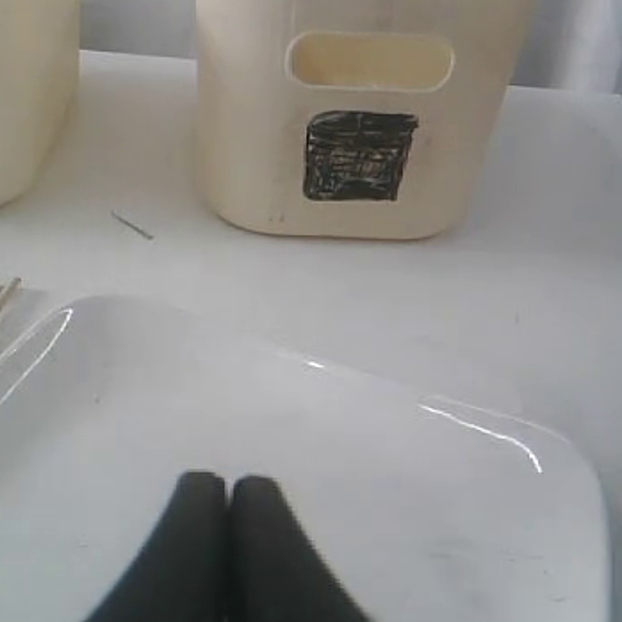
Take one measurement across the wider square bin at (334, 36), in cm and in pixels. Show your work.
Real size ≈ 16.2 cm
Edges: (200, 73), (512, 73)
Size in pixels = 512 − 200 = 312 px
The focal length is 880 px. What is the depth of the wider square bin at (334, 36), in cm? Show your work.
Distance from the camera = focal length × real size / size in pixels = 880 × 16.2 / 312 = 45.7 cm
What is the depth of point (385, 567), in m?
0.318
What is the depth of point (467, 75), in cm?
44.4
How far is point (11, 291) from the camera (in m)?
0.454
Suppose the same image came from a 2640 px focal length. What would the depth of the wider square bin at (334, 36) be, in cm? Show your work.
Distance from the camera = focal length × real size / size in pixels = 2640 × 16.2 / 312 = 137.1 cm
